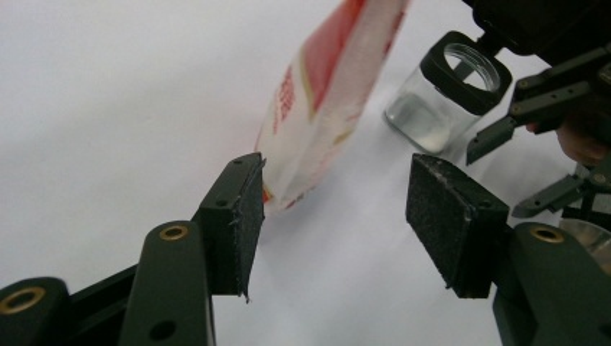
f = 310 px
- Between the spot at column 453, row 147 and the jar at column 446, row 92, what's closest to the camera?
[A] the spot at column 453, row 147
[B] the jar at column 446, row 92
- [B] the jar at column 446, row 92
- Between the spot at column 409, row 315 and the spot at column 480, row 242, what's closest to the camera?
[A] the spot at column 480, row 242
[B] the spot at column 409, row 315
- [A] the spot at column 480, row 242
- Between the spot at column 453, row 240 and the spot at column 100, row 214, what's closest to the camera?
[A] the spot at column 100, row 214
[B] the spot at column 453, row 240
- [B] the spot at column 453, row 240
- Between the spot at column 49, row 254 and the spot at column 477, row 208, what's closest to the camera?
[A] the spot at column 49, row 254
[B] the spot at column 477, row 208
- [B] the spot at column 477, row 208
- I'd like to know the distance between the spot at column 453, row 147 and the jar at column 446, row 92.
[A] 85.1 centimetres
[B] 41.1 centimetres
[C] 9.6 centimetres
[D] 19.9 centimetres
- [C] 9.6 centimetres
